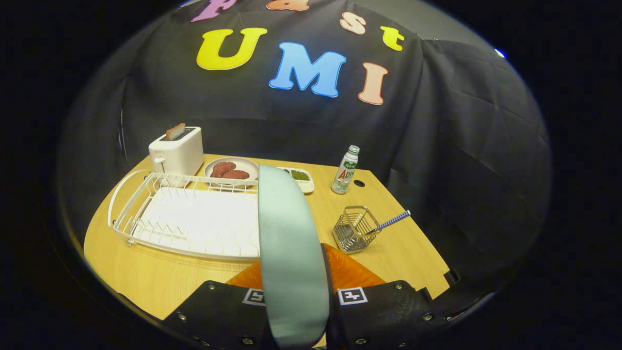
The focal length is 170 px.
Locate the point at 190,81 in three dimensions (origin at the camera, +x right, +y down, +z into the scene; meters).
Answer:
(-0.556, -0.507, 0.509)

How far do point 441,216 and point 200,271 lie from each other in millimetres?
1090

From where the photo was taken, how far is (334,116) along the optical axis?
0.83 meters

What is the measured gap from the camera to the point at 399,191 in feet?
3.25

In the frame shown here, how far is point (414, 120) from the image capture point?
881 millimetres

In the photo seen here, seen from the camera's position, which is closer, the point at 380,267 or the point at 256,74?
the point at 380,267

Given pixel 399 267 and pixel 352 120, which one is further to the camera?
pixel 352 120

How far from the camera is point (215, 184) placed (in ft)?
1.54

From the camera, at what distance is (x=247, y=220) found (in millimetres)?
397

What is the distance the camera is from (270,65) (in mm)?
595

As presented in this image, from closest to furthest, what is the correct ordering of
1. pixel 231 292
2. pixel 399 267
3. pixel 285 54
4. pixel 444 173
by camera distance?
pixel 231 292, pixel 399 267, pixel 285 54, pixel 444 173

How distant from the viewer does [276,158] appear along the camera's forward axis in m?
0.86

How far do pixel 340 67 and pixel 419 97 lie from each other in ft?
1.84

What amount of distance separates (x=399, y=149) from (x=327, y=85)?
0.65 m

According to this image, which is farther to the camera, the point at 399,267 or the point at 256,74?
the point at 256,74

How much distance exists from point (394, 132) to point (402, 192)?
0.44m

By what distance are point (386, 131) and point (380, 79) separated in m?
0.38

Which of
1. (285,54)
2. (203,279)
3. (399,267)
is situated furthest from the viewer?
(285,54)

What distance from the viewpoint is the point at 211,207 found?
396 millimetres

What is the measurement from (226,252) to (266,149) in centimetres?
62.4

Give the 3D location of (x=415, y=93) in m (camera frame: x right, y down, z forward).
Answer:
(0.684, -0.618, 0.818)

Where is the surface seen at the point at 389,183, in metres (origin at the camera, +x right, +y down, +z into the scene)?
(0.534, 0.059, 1.062)

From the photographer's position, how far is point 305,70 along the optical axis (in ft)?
2.15
